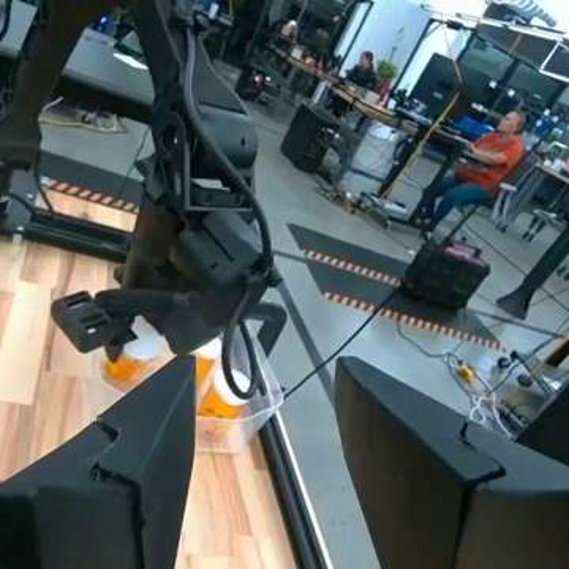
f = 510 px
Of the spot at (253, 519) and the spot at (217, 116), the spot at (217, 116) is higher.
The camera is 16.0 inches above the table.
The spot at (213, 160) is 11.5 inches above the table.
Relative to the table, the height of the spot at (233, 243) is 9.8 inches.
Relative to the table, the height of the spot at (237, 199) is 10.6 inches.
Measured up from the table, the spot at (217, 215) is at 10.1 inches.
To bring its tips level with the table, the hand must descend 13.5 inches.
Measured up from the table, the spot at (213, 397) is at 2.1 inches.
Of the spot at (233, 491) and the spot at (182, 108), the spot at (233, 491) is lower.
